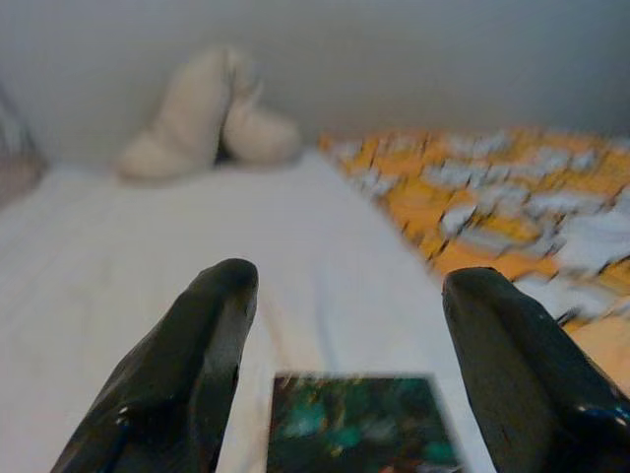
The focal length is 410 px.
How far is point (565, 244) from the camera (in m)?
0.578
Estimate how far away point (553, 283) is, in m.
0.490
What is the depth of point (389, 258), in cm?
58.9
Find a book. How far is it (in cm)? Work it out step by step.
Pixel: (348, 424)
Opposite edges: (271, 423), (444, 423)
Apparent size = 444 - 271 = 173 px
Real size ≈ 13.7 cm
Depth = focal length * real size / apparent size = 410 * 13.7 / 173 = 32.5 cm
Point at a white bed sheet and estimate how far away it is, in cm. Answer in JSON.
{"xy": [99, 255], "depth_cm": 63.1}
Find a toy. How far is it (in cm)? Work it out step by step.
Pixel: (211, 101)
Opposite edges: (194, 58), (210, 165)
Apparent size = sqrt((210 - 194)^2 + (165 - 58)^2) = 108 px
Real size ≈ 25.3 cm
Depth = focal length * real size / apparent size = 410 * 25.3 / 108 = 96.0 cm
